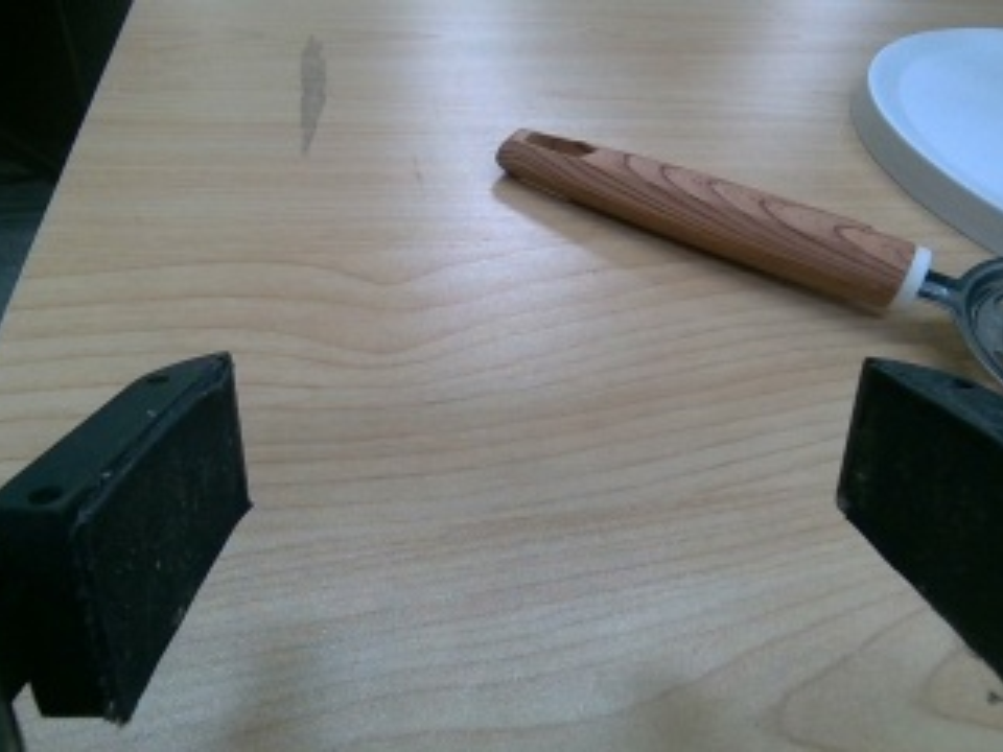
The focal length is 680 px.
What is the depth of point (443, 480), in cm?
14.0
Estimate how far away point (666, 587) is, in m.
0.127
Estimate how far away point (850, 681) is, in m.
0.118
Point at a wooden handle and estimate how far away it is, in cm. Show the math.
Pixel: (803, 242)
Edge pixels: (504, 145), (917, 283)
Apparent size = √((917 − 504)² + (283 − 145)²) = 435 px
Actual size ≈ 12.0 cm
Depth = focal length × actual size / apparent size = 680 × 12.0 / 435 = 18.8 cm
